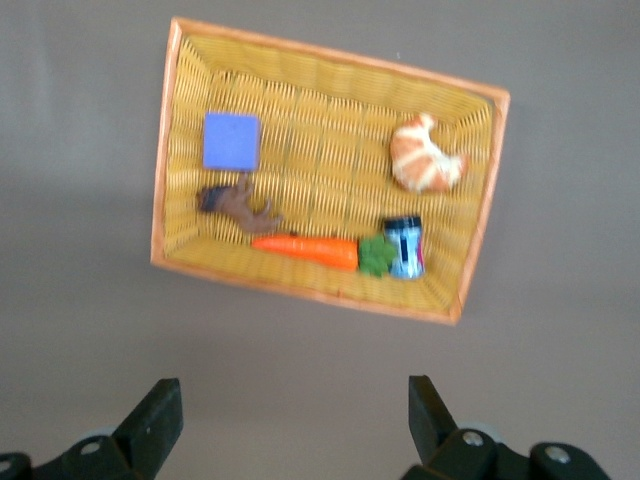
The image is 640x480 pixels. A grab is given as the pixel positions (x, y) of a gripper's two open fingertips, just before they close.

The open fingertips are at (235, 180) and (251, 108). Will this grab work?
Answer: Yes

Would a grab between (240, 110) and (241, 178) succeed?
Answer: Yes

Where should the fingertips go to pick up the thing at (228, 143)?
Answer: [[229, 175], [239, 112]]

